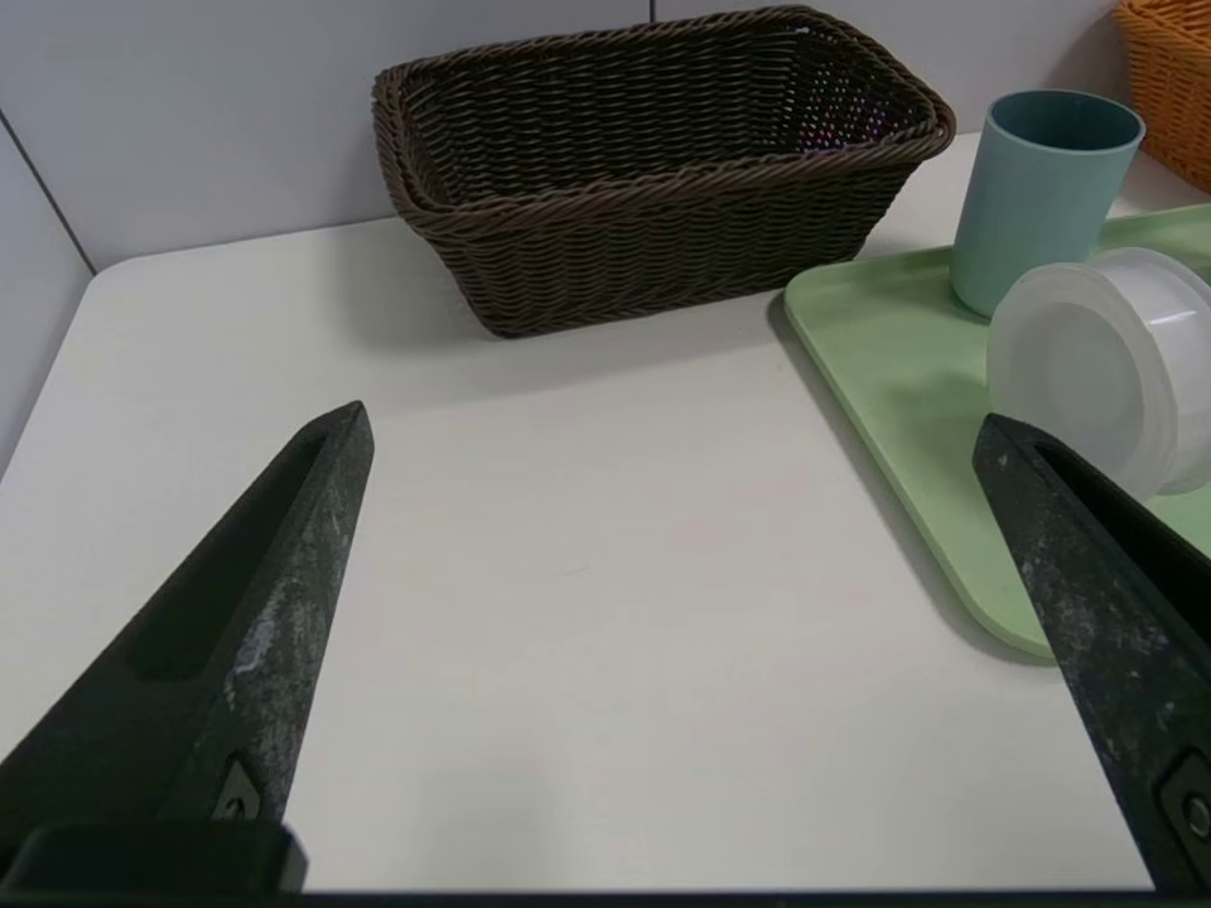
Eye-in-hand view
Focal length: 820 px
To tow the brown basket near 791,121 further from the centre of the photo, which side of it should the rope be tied to, right or left?
Answer:
right
If the cup were slid sideways to the farther side edge of the photo, which edge would it reach, right or left?
Answer:
left
